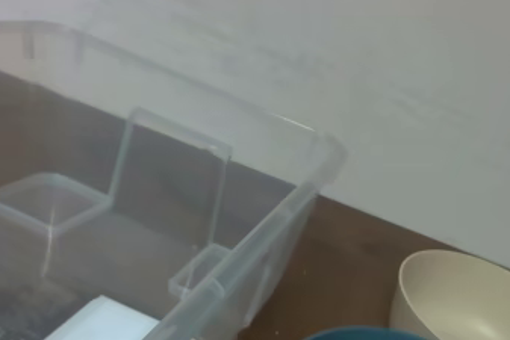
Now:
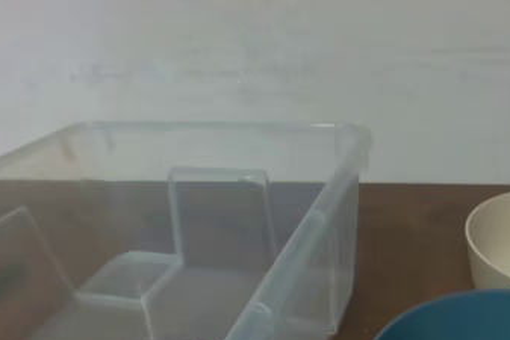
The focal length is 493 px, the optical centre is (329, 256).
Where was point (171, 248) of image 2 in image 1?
[105, 187]
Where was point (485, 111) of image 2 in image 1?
[444, 168]
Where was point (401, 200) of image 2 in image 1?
[343, 221]
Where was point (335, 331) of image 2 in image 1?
[247, 326]
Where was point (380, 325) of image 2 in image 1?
[292, 333]
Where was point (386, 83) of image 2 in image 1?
[367, 109]
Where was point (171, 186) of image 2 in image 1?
[129, 127]
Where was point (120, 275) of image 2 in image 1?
[38, 195]
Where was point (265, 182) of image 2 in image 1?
[227, 158]
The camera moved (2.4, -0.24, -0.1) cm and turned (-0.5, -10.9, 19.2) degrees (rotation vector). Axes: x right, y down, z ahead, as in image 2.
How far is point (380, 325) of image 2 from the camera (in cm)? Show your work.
Same point in image 1: (292, 333)
Lens distortion: small
Corrected for the turn = (292, 333) rotated by (0.5, 10.9, -19.2) degrees = (411, 322)
Disparity in x = 411 - 380 = 31 px
Pixels from centre = 411 - 329 = 82 px
Depth = (focal length × move right - pixels from centre × move ahead) / disparity = (493 × 2.4 - 82 × (-0.1)) / 31 = (1183.2 - (-8.2)) / 31 = 1191.4 / 31 = 38.4 cm
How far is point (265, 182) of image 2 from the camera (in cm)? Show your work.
Same point in image 1: (227, 158)
Lens distortion: small
Corrected for the turn = (227, 158) rotated by (0.5, 10.9, -19.2) degrees = (294, 179)
Disparity in x = 294 - 265 = 29 px
Pixels from centre = 294 - 329 = -35 px
Depth = (focal length × move right - pixels from centre × move ahead) / disparity = (493 × 2.4 - (-35) × (-0.1)) / 29 = (1183.2 - 3.5) / 29 = 1179.7 / 29 = 40.7 cm
